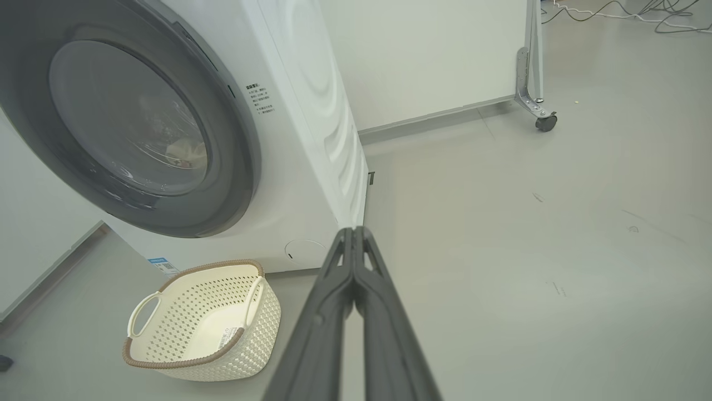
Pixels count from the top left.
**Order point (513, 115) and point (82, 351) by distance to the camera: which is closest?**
point (82, 351)

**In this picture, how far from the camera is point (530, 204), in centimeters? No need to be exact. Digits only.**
70

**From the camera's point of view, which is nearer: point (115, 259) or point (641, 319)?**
point (641, 319)

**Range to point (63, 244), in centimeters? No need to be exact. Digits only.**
117

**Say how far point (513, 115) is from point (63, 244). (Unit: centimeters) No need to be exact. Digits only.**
198

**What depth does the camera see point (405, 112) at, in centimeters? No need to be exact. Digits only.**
110

